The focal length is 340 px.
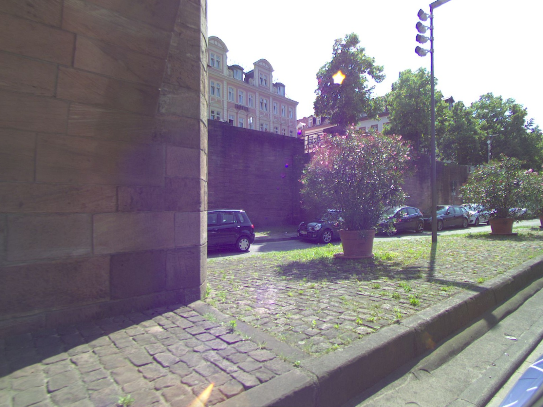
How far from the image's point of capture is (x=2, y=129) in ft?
8.29

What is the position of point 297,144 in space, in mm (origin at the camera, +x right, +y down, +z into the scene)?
(1660, -3695, 21776)

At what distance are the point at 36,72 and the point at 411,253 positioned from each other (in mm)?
7279

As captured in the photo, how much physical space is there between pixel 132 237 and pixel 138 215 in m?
0.21

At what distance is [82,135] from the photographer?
286 centimetres

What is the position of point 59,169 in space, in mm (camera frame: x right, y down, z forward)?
(-1812, -281, 2867)

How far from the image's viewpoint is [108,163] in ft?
10.1

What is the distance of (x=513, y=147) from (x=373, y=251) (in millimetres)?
39127

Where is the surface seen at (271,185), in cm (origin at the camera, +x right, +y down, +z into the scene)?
(0, -106, 2030)

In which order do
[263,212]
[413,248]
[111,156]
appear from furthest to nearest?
1. [263,212]
2. [413,248]
3. [111,156]

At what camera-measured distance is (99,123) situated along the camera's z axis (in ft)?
9.54

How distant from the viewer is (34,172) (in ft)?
9.02

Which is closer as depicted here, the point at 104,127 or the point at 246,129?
the point at 104,127

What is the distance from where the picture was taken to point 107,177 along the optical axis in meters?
3.12

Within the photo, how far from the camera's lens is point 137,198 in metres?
3.32

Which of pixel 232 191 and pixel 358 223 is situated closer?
pixel 358 223

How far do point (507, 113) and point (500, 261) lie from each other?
45624mm

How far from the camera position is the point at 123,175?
10.5ft

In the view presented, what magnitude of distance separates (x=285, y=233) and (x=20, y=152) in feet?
48.1

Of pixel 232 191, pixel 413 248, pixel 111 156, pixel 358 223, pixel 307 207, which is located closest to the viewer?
pixel 111 156

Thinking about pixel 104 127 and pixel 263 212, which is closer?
pixel 104 127

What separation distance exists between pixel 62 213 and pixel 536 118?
156 ft

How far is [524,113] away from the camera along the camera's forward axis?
3738 cm
